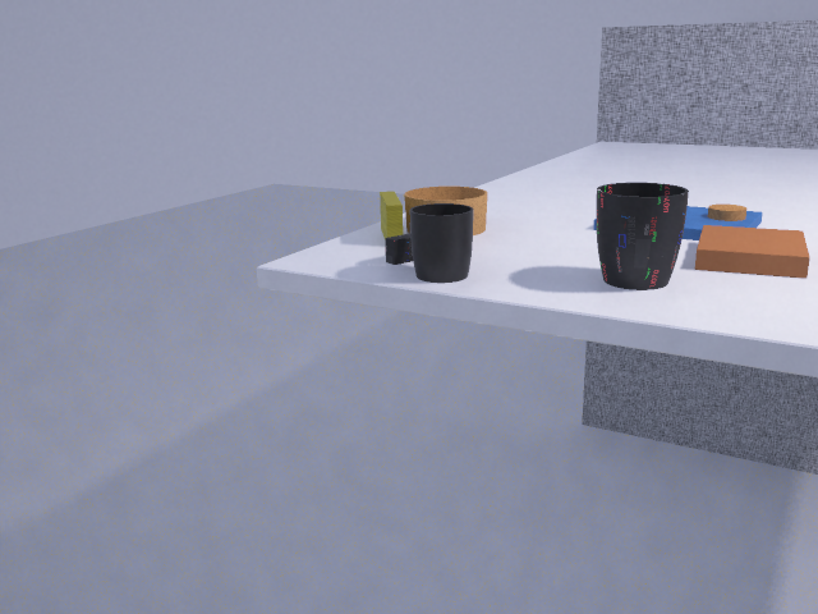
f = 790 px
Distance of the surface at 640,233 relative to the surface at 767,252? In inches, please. 7.3 inches
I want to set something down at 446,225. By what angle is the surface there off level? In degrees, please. 90 degrees
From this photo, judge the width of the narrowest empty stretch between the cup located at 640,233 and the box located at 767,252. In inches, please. 1.9 inches
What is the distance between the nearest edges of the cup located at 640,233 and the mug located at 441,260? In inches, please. 5.5 inches
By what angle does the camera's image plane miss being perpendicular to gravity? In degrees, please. 72 degrees
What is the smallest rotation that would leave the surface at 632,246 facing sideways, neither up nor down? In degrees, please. 7 degrees
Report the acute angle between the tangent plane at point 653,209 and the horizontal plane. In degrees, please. 89 degrees
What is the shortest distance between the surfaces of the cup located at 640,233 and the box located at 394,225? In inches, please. 11.3 inches
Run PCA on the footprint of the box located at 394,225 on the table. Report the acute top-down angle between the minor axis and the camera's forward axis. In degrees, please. 83 degrees
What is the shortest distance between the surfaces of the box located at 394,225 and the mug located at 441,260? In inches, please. 3.7 inches
